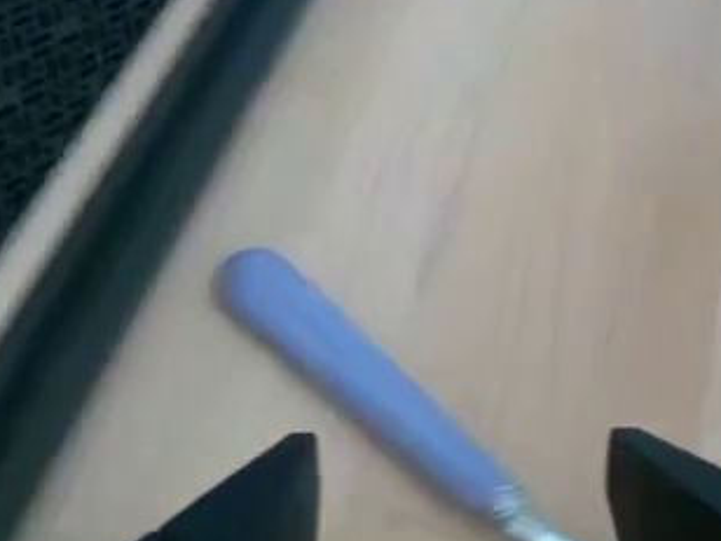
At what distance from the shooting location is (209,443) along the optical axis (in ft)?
0.528

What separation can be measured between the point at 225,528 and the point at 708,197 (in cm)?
21.4

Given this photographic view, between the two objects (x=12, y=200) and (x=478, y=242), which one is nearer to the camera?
(x=12, y=200)

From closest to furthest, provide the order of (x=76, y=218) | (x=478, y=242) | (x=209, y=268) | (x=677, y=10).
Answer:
(x=76, y=218)
(x=209, y=268)
(x=478, y=242)
(x=677, y=10)

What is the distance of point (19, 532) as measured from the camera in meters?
0.143

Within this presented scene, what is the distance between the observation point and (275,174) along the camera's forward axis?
19.1 centimetres

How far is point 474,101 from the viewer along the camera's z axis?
0.222 m

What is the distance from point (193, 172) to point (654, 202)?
0.459 feet

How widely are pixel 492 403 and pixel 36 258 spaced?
0.109 meters

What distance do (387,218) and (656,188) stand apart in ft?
0.306

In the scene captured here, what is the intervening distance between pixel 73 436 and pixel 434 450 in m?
0.078

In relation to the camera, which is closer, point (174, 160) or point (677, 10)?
point (174, 160)

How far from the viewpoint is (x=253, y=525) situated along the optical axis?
74 millimetres

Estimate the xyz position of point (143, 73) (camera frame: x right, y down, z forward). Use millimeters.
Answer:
(-47, -43, 171)

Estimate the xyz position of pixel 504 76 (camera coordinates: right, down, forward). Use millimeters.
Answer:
(43, -58, 230)

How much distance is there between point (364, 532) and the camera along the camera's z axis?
16.4 centimetres

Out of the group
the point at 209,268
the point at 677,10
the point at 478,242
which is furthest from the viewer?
the point at 677,10

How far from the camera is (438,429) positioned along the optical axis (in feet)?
0.568

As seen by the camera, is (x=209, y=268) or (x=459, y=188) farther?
(x=459, y=188)

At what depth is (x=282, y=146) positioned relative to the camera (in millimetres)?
195

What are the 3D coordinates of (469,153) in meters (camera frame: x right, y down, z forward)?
(0.031, -0.032, 0.214)

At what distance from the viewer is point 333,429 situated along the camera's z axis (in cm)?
17.1

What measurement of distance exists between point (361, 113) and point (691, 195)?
11.0 centimetres
